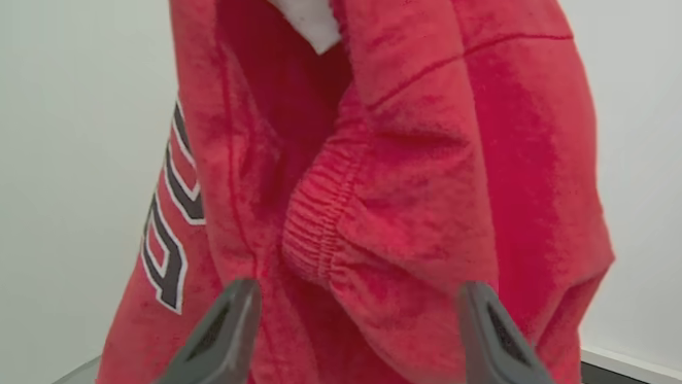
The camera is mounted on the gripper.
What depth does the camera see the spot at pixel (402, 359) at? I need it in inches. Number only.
5.0
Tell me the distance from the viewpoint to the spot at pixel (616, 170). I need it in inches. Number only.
24.1
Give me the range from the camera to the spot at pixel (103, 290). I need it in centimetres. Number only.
76.1
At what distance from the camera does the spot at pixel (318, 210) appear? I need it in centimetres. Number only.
13.1
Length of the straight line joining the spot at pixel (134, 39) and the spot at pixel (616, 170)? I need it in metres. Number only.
0.685
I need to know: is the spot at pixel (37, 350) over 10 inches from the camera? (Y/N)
Y
